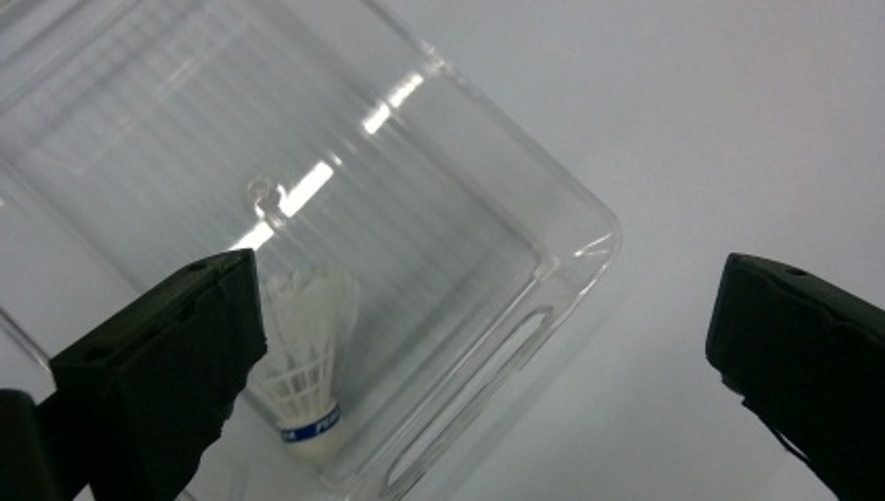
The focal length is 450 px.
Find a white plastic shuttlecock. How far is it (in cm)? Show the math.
Location: (307, 297)
Edge pixels: (294, 450), (311, 269)
Size in pixels = √((311 - 294)² + (450 - 269)²) = 182 px
Real size ≈ 8.3 cm
Distance = focal length · real size / size in pixels = 450 · 8.3 / 182 = 20.5 cm
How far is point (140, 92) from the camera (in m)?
0.225
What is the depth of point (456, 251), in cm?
22.5
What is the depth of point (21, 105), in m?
0.220
